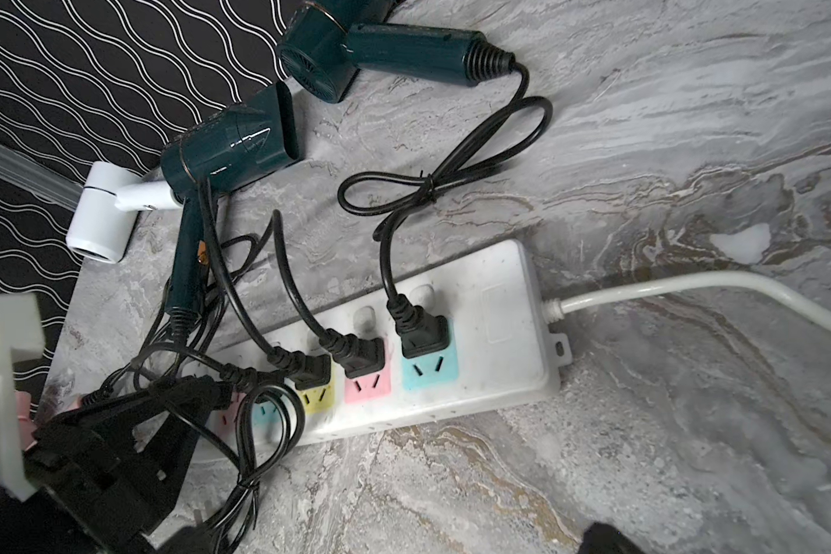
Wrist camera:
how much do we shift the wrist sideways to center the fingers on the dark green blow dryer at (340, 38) 5.8 cm to the left, more or less.
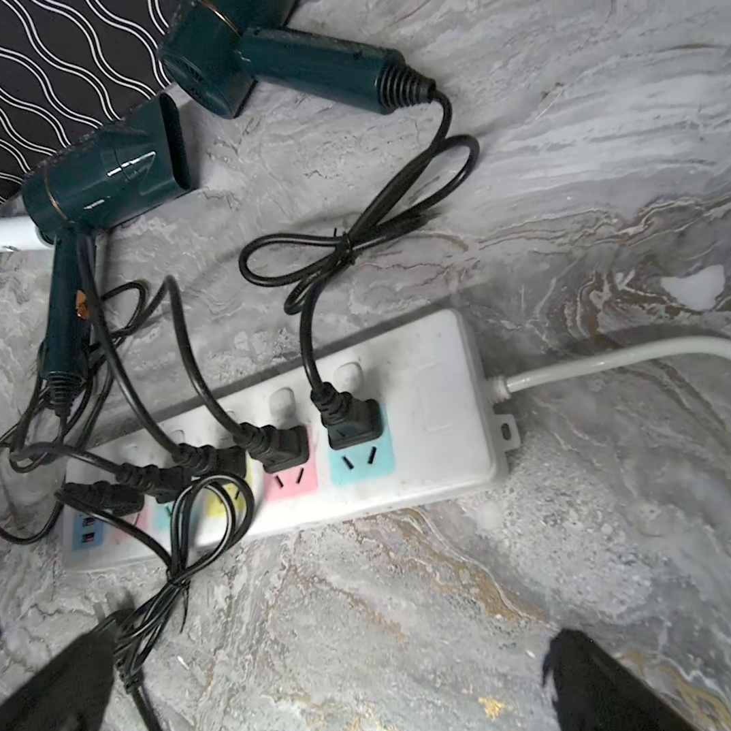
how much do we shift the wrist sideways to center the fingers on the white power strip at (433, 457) 3.8 cm to the right, more or less.
